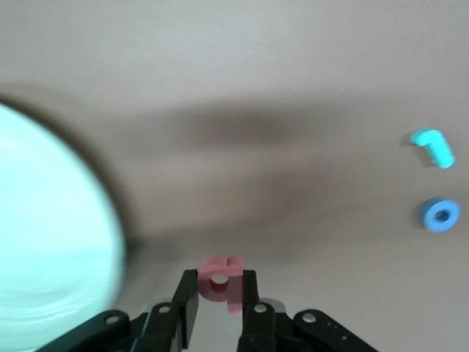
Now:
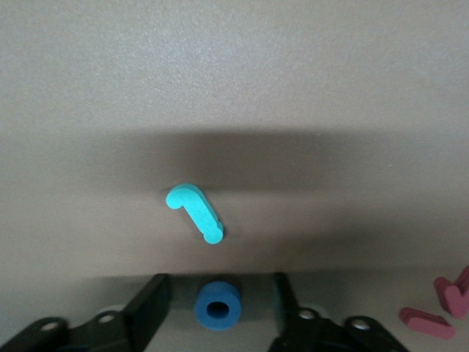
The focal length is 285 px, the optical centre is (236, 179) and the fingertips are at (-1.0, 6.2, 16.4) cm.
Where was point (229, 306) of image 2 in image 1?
[450, 212]
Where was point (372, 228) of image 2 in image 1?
out of view
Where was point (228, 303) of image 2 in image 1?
[449, 210]
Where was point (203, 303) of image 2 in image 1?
[431, 213]
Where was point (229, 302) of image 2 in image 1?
[453, 208]
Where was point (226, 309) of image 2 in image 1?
[448, 214]
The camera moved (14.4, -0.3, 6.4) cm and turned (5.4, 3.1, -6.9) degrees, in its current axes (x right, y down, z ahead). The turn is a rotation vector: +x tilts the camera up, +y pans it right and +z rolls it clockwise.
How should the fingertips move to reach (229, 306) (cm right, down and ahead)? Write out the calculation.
Match in image 1: (450, 212)
Lens distortion: small
Without the rotation = (450, 212) rotated by (-5.4, -3.1, 6.9) degrees = (424, 262)
Disparity in x = 424 - 229 = 195 px
Pixels from centre = 424 - 236 = 188 px
Depth = (focal length * move right - pixels from centre * move ahead) / disparity = (285 * 14.4 - 188 * 6.4) / 195 = (4104 - 1203.2) / 195 = 2900.8 / 195 = 14.9 cm
Right of the camera = (x - centre x) * depth / focal length = (229 - 236) * 14.9 / 285 = -0.4 cm
Down from the camera = (y - centre y) * depth / focal length = (306 - 179) * 14.9 / 285 = 6.6 cm
From the fingertips = (right, down, depth) - fingertips = (-0.4, 6.6, 14.9) - (-1.0, 6.2, 16.4) = (0.6, 0.4, -1.5) cm
Between the fingers? yes
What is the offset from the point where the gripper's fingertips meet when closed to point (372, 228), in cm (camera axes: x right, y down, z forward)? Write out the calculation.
Match in image 1: out of view, so can't triangulate
Depth: about 14.4 cm
Right of the camera = (x - centre x) * depth / focal length = (372 - 236) * 14.4 / 285 = 6.9 cm
Down from the camera = (y - centre y) * depth / focal length = (228 - 179) * 14.4 / 285 = 2.5 cm
From the fingertips = (right, down, depth) - fingertips = (6.9, 2.5, 14.4) - (-1.0, 6.2, 16.4) = (7.9, -3.7, -2.0) cm
Between the fingers? no
